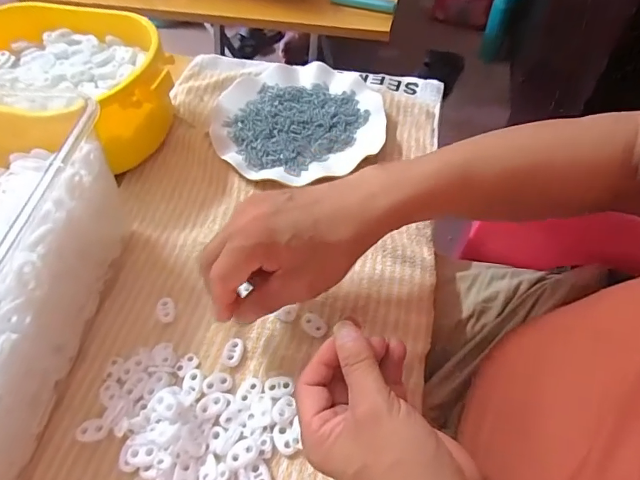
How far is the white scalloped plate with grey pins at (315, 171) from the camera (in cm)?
48.7
